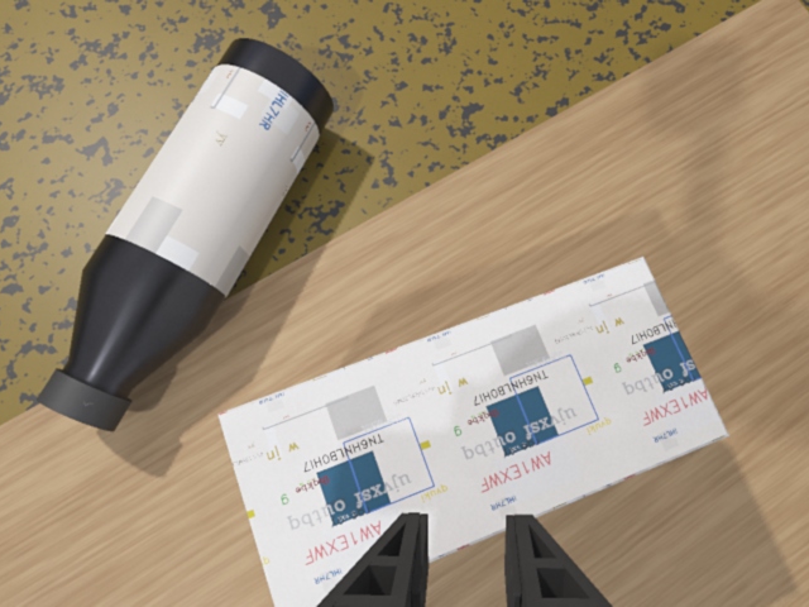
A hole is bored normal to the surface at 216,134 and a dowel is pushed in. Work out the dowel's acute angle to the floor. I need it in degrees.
86°
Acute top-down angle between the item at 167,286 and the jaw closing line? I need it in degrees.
66°
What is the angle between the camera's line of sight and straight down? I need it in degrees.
15°
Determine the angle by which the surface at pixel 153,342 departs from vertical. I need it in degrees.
32°
